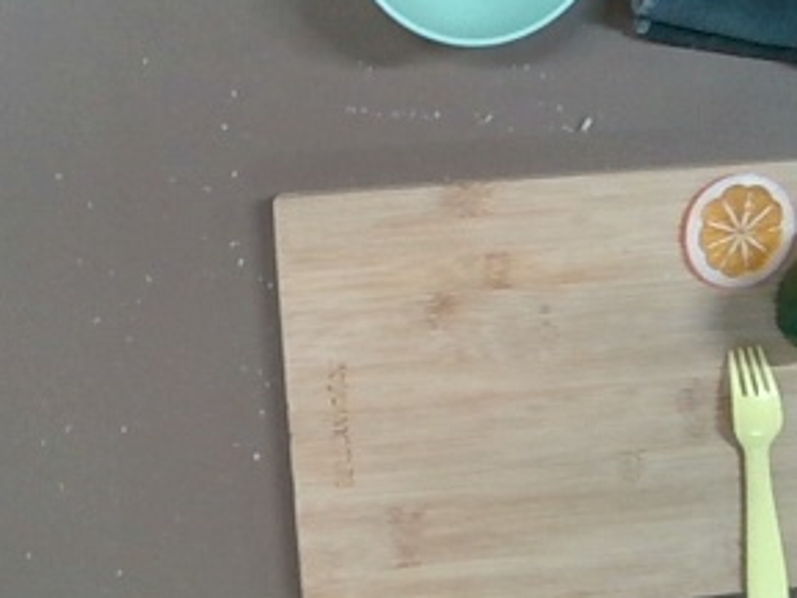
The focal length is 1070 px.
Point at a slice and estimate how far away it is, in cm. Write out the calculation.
Location: (740, 227)
Edge pixels: (739, 174), (739, 285)
Size in the image = 285 - 174 = 111 px
Actual size ≈ 5.6 cm
Depth = focal length × actual size / size in the image = 1070 × 5.6 / 111 = 54.0 cm
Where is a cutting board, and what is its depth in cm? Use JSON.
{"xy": [511, 442], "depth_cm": 56.0}
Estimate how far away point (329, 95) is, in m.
0.527
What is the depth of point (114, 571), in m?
0.582
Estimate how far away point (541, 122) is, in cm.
53.4
